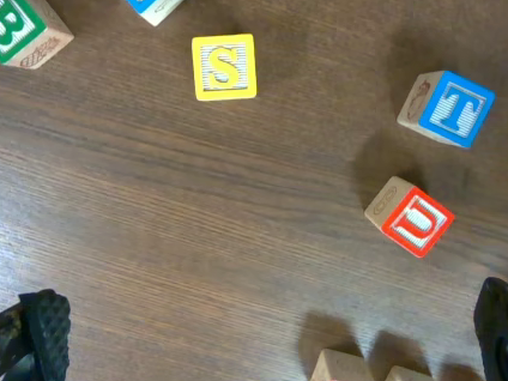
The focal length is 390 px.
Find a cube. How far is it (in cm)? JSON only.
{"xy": [447, 106], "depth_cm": 19.5}
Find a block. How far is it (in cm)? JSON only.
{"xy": [13, 20], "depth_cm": 18.5}
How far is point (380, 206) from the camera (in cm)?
22.1
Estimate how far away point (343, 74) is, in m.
0.222
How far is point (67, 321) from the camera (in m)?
0.091
